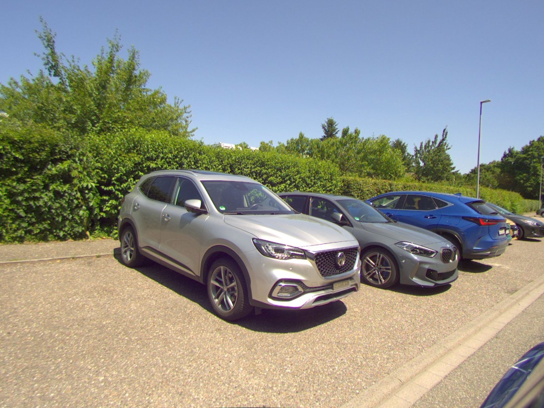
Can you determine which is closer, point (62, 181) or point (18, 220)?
point (18, 220)

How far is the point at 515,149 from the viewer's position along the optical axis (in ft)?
244

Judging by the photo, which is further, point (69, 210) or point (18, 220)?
point (69, 210)

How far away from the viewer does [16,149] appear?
638 cm

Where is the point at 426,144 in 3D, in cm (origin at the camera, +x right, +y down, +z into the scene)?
(1267, -468, 2850)

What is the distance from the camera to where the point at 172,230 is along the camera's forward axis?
4638mm

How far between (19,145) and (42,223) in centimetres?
158

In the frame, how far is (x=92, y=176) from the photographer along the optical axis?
24.2ft

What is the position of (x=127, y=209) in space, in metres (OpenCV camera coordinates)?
(-2.49, 0.10, 5.70)

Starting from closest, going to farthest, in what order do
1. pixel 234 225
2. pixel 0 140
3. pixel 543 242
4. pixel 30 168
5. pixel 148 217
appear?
pixel 234 225 < pixel 148 217 < pixel 0 140 < pixel 30 168 < pixel 543 242

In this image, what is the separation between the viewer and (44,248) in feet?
20.2

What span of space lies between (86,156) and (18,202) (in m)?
1.56

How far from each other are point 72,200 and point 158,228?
3532 millimetres

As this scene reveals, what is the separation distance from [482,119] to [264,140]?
27083mm

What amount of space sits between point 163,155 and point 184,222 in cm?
437

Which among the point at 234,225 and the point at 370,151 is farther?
the point at 370,151

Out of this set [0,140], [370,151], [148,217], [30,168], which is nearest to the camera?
[148,217]

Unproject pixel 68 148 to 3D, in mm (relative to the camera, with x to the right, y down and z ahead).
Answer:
(-4318, -1132, 6908)

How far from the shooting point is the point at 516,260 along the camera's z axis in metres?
9.22

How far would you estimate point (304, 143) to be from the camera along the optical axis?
64.5 feet

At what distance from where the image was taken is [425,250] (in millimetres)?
5460

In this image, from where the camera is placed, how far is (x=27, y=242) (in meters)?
6.53

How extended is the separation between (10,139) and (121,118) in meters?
2.85
